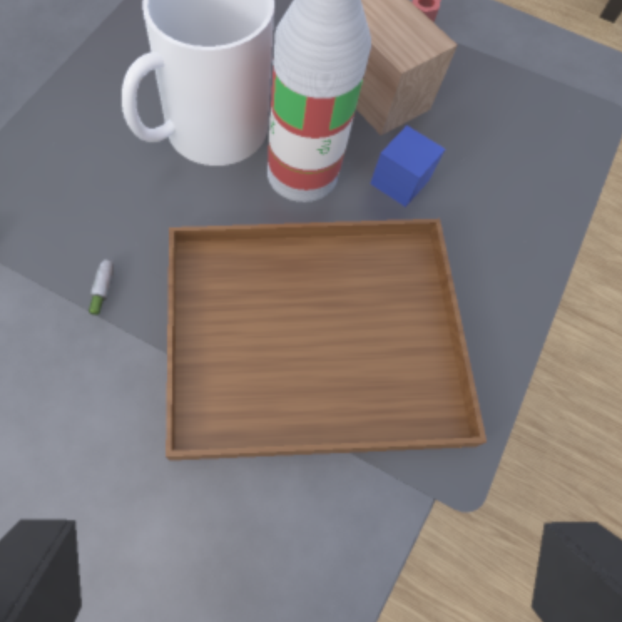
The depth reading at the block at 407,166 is 16.0 inches.
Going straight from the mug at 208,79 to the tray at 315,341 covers 7.8 inches.
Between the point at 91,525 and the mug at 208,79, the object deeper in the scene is the mug at 208,79.
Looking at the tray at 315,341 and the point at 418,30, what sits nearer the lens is the tray at 315,341.
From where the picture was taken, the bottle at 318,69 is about 12.4 inches away.
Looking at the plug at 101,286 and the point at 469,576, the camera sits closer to the plug at 101,286.
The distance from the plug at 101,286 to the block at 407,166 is 9.8 inches.
